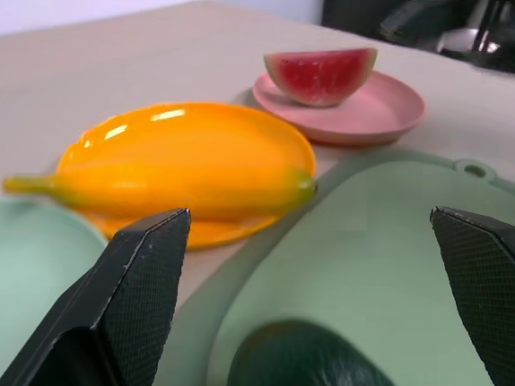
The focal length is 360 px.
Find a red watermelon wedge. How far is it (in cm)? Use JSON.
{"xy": [319, 73], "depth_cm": 37.8}
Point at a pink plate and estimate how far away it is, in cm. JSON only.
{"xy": [351, 112], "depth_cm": 40.4}
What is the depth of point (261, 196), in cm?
23.5
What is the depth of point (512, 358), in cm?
6.8
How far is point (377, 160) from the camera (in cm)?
32.4
